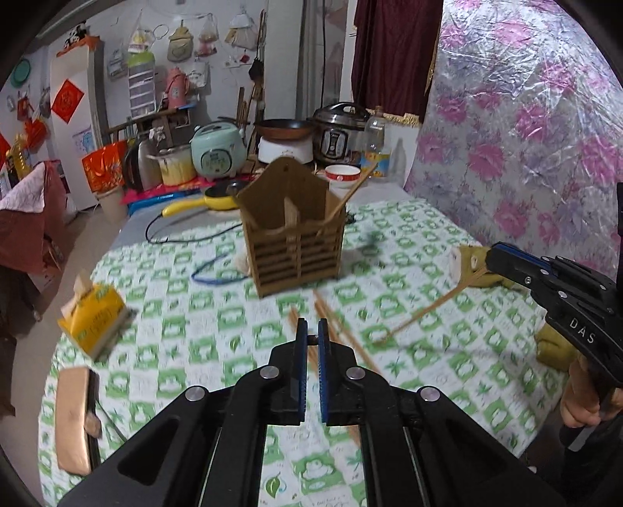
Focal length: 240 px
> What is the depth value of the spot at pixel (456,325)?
322 mm
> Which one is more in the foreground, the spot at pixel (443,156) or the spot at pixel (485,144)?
The spot at pixel (485,144)
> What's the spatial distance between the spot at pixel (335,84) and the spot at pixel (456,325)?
2447 mm
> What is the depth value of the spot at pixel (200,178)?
870 mm
